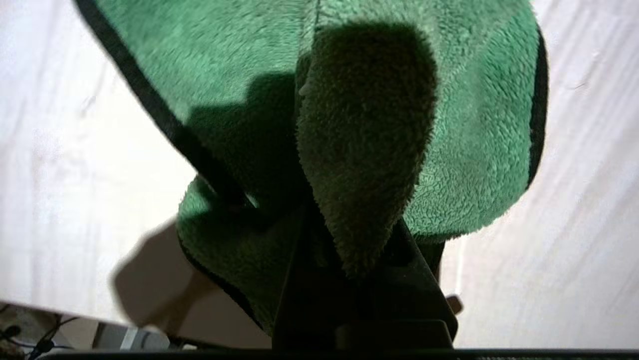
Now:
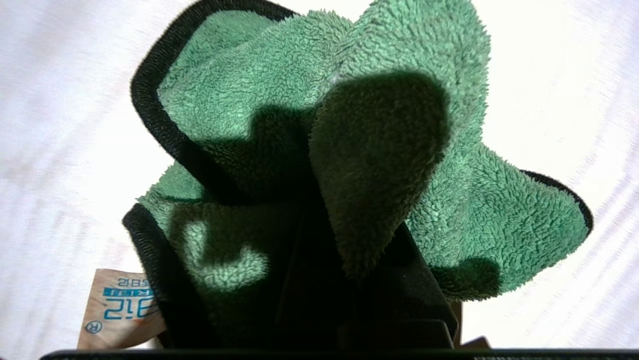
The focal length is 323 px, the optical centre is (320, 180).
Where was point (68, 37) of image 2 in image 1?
out of view
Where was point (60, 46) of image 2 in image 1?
out of view
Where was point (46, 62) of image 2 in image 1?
out of view
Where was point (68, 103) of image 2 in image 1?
out of view
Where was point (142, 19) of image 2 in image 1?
out of view
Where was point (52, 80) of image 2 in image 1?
out of view
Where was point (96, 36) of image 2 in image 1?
out of view
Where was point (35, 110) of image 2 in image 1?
out of view
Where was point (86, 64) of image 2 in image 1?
out of view
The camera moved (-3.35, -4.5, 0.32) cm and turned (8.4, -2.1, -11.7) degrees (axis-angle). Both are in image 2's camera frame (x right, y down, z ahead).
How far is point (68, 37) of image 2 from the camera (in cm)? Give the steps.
In image 1: out of view, so can't triangulate
Depth by eye: about 13.3 cm
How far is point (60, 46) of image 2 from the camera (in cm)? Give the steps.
In image 1: out of view, so can't triangulate
Depth by eye: about 13.3 cm
